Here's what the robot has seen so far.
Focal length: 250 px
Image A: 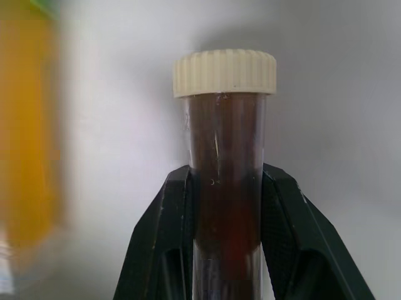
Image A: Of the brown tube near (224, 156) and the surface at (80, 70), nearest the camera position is the brown tube near (224, 156).
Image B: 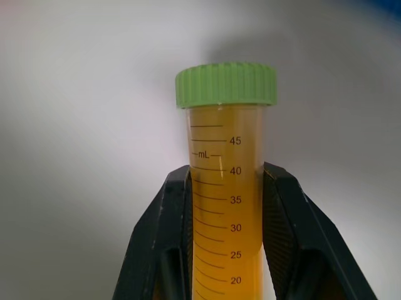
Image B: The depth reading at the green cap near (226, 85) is 0.072 meters.
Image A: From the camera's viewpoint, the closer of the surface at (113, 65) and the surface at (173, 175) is the surface at (173, 175).
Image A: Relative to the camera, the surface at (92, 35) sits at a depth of 0.103 meters.
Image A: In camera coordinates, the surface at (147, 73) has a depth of 0.106 meters.
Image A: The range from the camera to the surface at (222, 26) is 0.098 meters.
